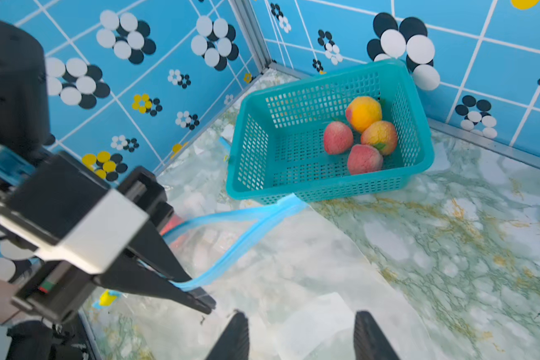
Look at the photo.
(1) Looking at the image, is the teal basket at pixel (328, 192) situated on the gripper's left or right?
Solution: Right.
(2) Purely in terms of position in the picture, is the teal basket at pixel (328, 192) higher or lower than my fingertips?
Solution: Higher.
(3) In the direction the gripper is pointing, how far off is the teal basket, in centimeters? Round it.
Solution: 37 cm.
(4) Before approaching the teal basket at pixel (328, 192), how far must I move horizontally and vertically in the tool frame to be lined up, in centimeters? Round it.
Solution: Right by 6 cm / down by 17 cm.
